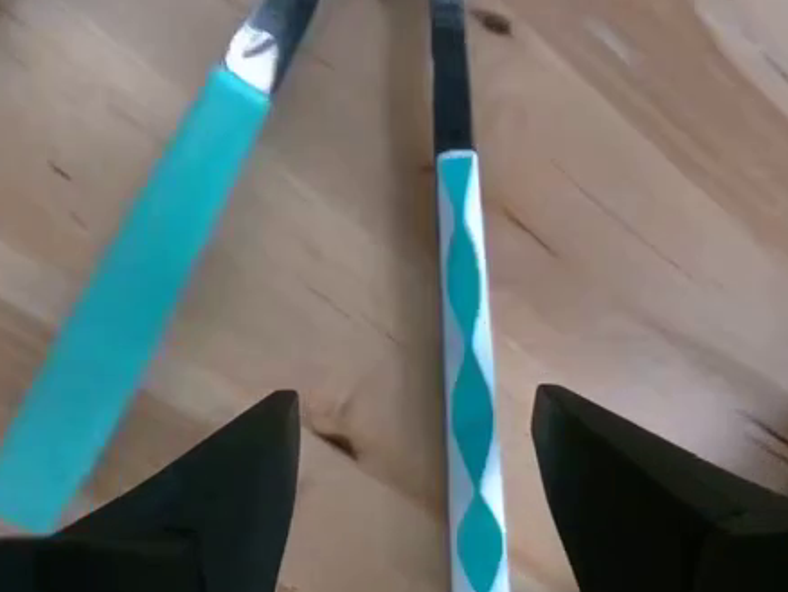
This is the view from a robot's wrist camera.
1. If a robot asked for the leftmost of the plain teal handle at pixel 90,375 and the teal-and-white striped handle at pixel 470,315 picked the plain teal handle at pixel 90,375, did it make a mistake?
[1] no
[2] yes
1
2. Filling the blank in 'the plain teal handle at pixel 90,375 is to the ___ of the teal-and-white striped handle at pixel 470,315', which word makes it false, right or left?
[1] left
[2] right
2
